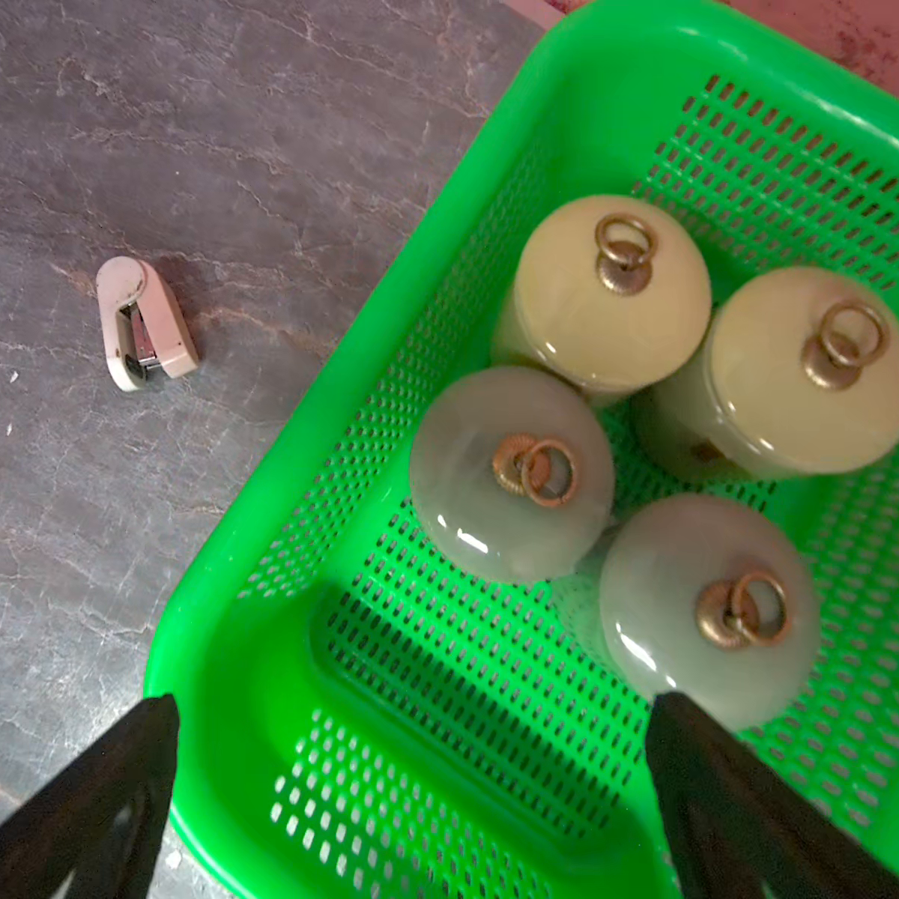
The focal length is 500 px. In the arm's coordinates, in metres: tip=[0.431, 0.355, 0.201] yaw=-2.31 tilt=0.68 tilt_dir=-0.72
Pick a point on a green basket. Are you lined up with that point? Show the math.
Green basket: at (410, 747)
Going straight down, the gripper lands at: (410, 620)
Gap right in the image ≈ 0.000 m
Gap up in the image ≈ -0.058 m
Image right, in the arm's axes = (cos(yaw), sin(yaw)) = (cos(-2.31), sin(-2.31)) = (-0.674, -0.739)
Image up, in the arm's axes = (-sin(yaw), cos(yaw)) = (0.739, -0.674)
Move = gap right * image right + gap up * image up = 0.000 * (-0.674, -0.739) + (-0.058) * (0.739, -0.674) = (-0.043, 0.039) m
Goal = tip + move = (0.431, 0.355) + (-0.043, 0.039) = (0.388, 0.394) m
Distance to move = sqrt((-0.043)^2 + 0.039^2) = 0.058 m
Lined up (within 0.02 m)? 0.058 >= 0.02, so no
